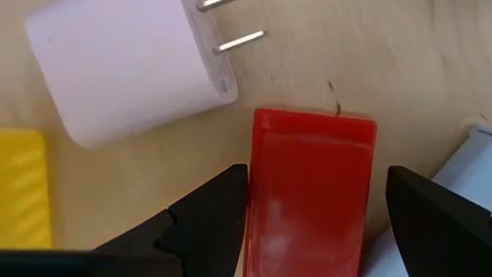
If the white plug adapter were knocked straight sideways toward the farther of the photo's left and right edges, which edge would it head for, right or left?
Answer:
right
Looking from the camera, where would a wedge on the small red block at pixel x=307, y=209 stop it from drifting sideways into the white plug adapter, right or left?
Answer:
left
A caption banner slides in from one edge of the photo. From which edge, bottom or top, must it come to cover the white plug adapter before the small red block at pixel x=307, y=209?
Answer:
top
